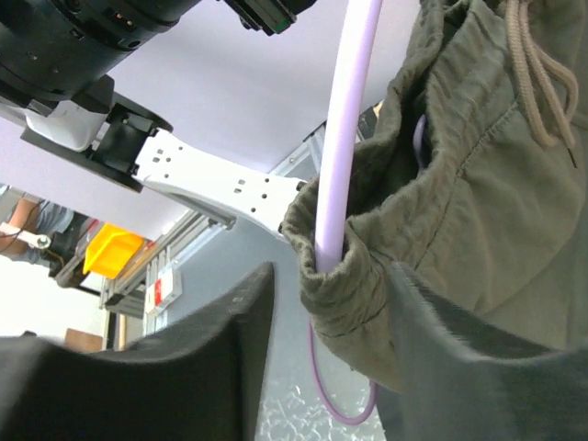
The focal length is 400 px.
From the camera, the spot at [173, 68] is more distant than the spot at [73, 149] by 6.1 in.
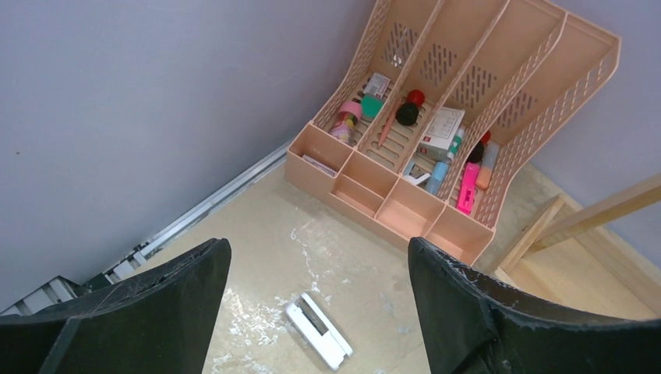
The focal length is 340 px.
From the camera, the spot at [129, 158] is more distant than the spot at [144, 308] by 11.6 in.
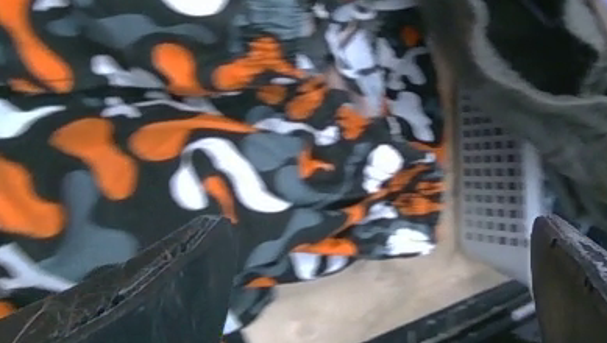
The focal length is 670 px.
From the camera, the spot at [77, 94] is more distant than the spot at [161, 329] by 9.1 in.
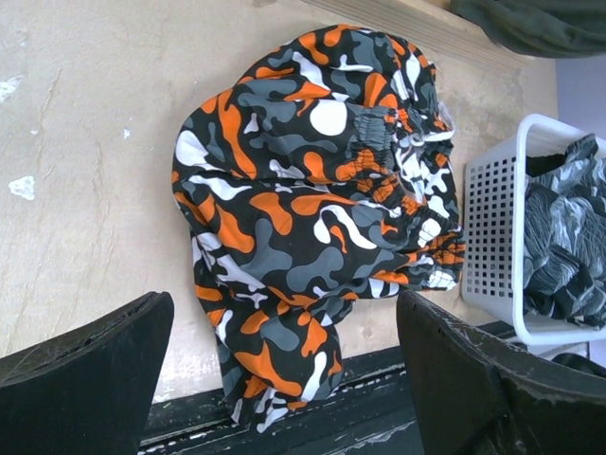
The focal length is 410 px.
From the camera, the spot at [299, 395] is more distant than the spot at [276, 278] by 2.3 in.
